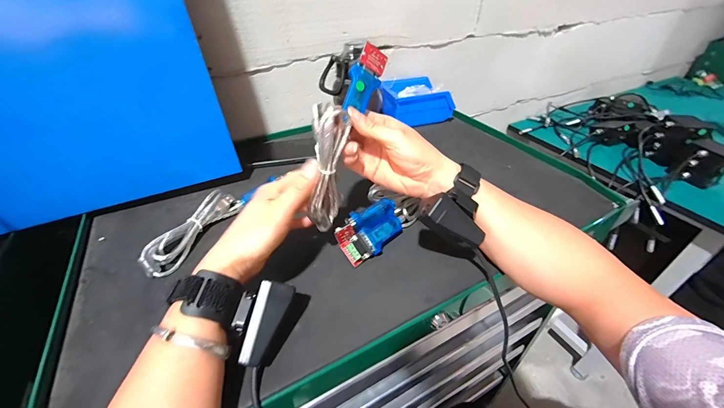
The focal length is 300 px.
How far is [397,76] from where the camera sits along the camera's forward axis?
68.7 cm

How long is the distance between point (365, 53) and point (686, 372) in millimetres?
382

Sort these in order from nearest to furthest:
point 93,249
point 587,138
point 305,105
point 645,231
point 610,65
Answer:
point 93,249
point 305,105
point 645,231
point 587,138
point 610,65

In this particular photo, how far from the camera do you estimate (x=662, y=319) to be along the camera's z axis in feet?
0.835

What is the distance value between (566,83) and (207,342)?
122.8 cm

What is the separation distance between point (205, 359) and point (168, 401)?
0.034 meters

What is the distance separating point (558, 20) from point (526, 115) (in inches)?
10.31

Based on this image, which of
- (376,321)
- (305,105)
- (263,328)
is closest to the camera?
(263,328)

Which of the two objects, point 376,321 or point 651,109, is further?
point 651,109

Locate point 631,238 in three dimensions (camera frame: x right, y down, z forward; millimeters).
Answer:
(642, 82, 726)

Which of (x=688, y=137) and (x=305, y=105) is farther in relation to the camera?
(x=688, y=137)

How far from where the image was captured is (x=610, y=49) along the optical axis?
104.0 cm

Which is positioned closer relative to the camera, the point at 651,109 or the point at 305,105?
the point at 305,105

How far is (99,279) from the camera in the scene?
34.7 centimetres

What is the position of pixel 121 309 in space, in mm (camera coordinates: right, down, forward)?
(-249, 109, 315)

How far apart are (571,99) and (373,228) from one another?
3.431ft

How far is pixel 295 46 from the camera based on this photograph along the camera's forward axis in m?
0.563

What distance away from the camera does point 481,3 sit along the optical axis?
0.703 m

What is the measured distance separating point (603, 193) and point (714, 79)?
138.3 cm

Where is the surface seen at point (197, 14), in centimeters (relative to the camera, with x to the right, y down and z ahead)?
(-25.4, -29.3, 47.1)

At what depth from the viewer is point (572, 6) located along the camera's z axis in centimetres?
84.4

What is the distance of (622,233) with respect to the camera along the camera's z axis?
2.406ft

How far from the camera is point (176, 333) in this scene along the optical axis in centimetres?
22.0
